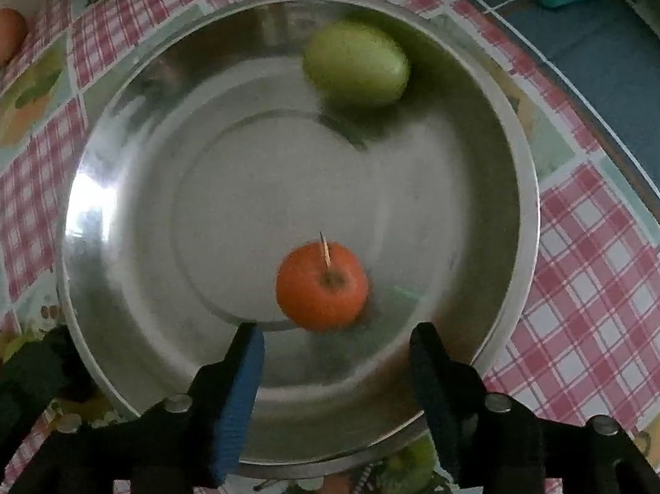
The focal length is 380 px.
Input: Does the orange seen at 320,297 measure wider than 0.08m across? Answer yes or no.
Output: No.
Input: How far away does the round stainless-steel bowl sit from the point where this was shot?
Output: 0.19m.
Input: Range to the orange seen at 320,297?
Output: 0.14m.
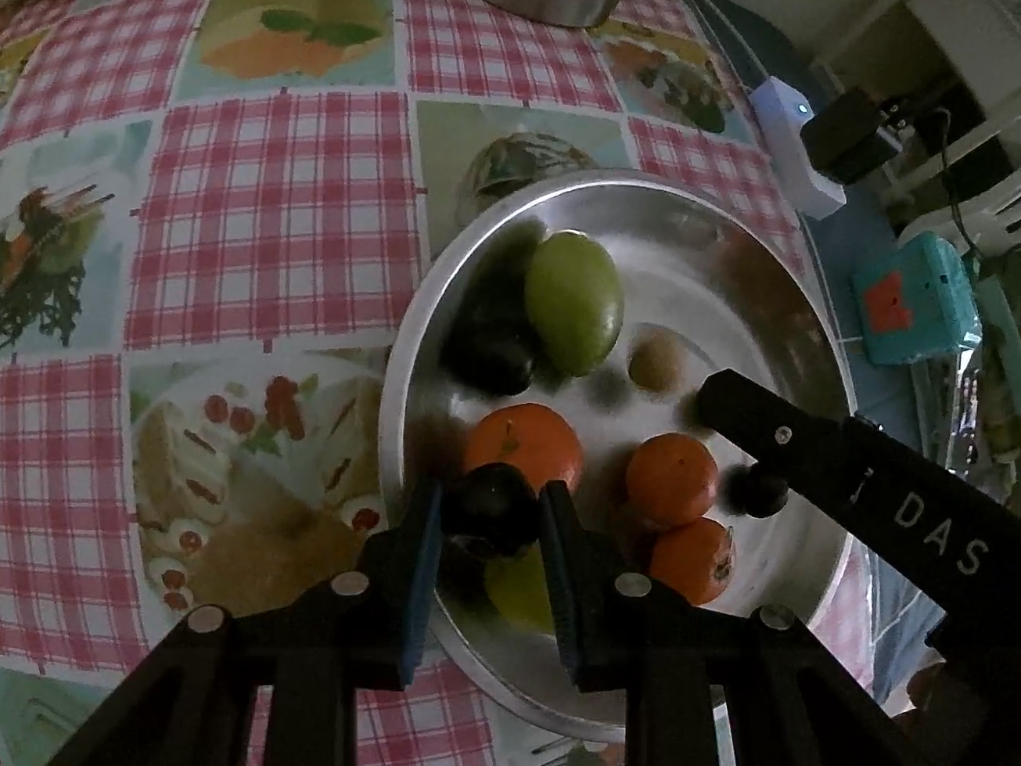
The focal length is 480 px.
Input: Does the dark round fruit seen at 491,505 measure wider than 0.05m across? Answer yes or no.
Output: No.
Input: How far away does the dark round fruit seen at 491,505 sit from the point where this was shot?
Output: 0.12m.
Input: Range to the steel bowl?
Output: 0.22m.
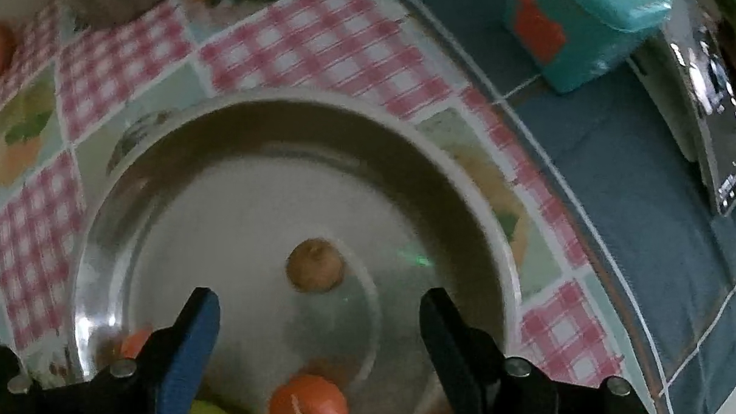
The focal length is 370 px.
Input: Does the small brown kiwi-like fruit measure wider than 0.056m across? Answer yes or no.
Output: No.
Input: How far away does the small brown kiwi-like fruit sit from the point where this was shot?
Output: 0.17m.
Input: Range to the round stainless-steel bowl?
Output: 0.21m.
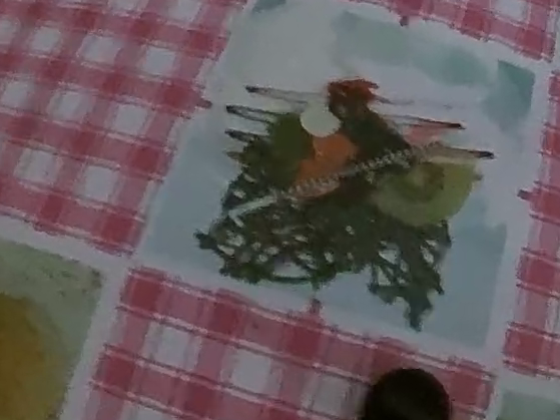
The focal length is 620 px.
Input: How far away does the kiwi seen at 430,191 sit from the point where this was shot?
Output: 0.21m.
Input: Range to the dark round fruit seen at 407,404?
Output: 0.17m.
